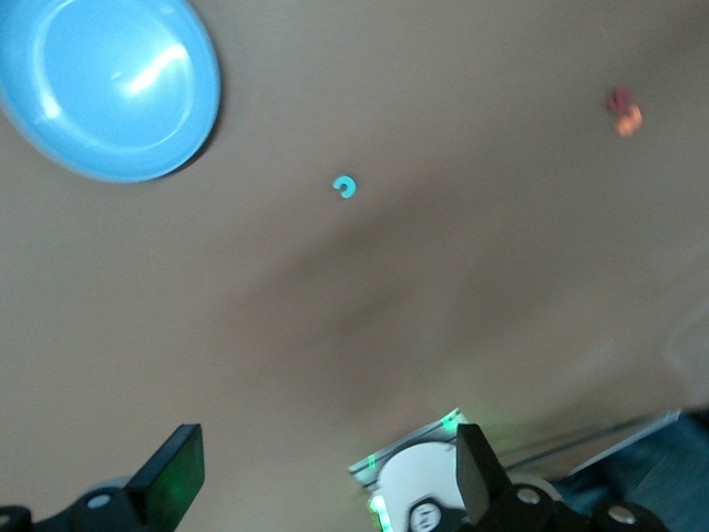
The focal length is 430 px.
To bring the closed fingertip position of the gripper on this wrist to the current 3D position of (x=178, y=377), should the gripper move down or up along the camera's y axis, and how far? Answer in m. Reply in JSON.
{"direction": "down", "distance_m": 0.077}

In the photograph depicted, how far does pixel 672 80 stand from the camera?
0.503 metres

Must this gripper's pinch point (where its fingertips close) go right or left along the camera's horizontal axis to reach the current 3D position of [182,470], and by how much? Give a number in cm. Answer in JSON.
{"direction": "left", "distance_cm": 4.4}

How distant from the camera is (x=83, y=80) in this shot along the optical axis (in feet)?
1.350

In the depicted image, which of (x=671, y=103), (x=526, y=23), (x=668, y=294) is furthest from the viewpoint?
(x=668, y=294)

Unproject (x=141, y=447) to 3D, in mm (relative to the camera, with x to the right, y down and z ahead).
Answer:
(-301, 245, 591)

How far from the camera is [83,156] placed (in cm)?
43.0

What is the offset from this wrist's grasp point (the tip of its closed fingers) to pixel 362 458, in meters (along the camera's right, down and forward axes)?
(0.018, 0.226, 0.494)

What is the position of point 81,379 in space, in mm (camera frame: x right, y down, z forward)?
(-350, 138, 539)

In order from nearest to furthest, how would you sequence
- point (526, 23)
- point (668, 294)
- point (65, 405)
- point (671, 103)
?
point (526, 23) → point (671, 103) → point (65, 405) → point (668, 294)

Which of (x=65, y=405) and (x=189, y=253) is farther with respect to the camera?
(x=65, y=405)

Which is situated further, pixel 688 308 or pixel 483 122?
pixel 688 308

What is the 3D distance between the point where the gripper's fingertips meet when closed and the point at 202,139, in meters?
0.367

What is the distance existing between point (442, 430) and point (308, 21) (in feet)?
1.890

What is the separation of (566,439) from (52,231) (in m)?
0.791

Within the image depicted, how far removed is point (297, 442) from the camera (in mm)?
627

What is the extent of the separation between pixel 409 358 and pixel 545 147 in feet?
1.056

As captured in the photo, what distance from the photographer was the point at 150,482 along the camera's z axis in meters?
0.114

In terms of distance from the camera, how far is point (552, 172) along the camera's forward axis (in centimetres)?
52.5

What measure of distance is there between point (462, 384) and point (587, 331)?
199mm

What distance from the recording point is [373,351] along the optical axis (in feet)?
1.923

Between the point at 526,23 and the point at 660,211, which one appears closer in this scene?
the point at 526,23

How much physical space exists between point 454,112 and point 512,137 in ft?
0.257

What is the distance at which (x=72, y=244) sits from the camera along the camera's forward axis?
0.475m

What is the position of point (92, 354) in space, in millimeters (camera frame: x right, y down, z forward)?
(-329, 103, 528)

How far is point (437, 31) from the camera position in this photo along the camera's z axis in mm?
447

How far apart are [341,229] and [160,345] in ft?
0.888
